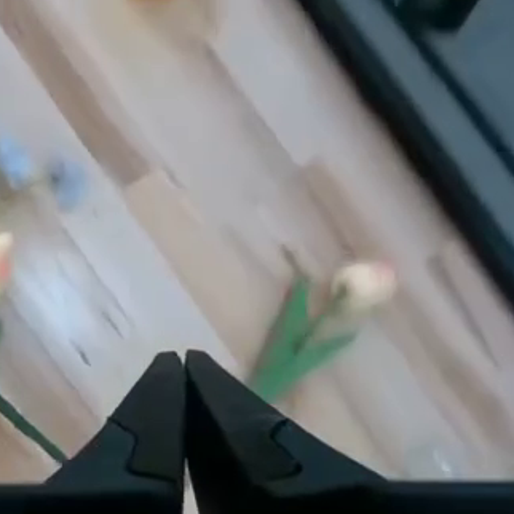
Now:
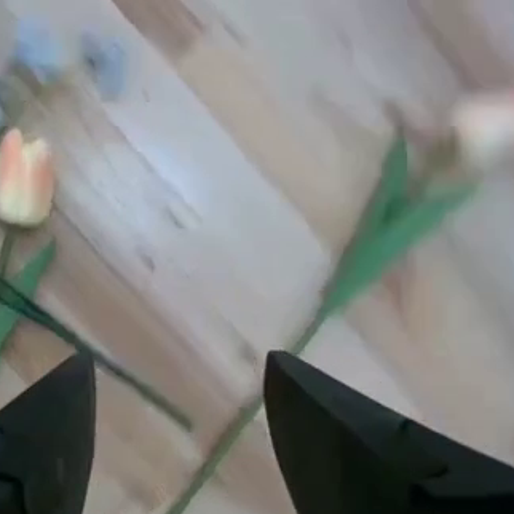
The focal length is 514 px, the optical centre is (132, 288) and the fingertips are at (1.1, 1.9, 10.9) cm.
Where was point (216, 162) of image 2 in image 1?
[150, 278]
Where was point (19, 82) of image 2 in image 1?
out of view
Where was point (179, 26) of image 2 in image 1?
[131, 163]
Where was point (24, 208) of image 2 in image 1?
out of view
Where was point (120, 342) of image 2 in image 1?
[51, 427]
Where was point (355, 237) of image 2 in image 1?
[260, 358]
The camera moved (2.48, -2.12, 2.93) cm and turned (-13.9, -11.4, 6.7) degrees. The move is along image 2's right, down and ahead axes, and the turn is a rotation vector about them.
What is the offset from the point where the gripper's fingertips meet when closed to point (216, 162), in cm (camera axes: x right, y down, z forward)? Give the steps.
Same point in image 1: (150, 278)
Lens distortion: small
Corrected for the turn = (150, 278) rotated by (13.9, 11.4, -6.7) degrees = (248, 139)
Shift in x = 248 - 216 = 32 px
Pixels from centre = 248 - 132 = 116 px
Depth = (focal length × move right - pixels from centre × move ahead) / shift = (514 × 2.48 - 116 × 2.93) / 32 = (1274.72 - 339.88) / 32 = 934.84 / 32 = 29.2 cm
Right of the camera = (x - centre x) × depth / focal length = (216 - 132) × 29.2 / 514 = 4.8 cm
Down from the camera = (y - centre y) × depth / focal length = (162 - 288) × 29.2 / 514 = -7.2 cm
From the fingertips = (right, down, depth) - fingertips = (4.8, -7.2, 29.2) - (1.1, 1.9, 10.9) = (3.7, -9.1, 18.3) cm
Between the fingers? no
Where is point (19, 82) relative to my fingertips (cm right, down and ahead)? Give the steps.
Same point in image 1: out of view, so can't triangulate
Estimated depth ≈ 27.7 cm
Right of the camera = (x - centre x) × depth / focal length = (19 - 132) × 27.7 / 514 = -6.1 cm
Down from the camera = (y - centre y) × depth / focal length = (82 - 288) × 27.7 / 514 = -11.1 cm
From the fingertips = (right, down, depth) - fingertips = (-6.1, -11.1, 27.7) - (1.1, 1.9, 10.9) = (-7.2, -13.0, 16.8) cm
Between the fingers? no
